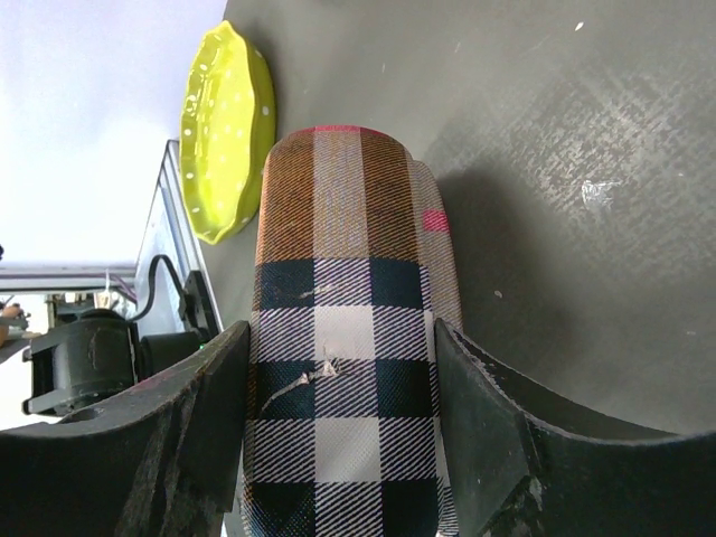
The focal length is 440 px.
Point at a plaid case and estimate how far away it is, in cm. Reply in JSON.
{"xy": [344, 458], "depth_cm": 11.6}
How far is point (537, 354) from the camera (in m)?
0.176
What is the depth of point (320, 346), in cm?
12.7
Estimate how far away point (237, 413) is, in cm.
12.2
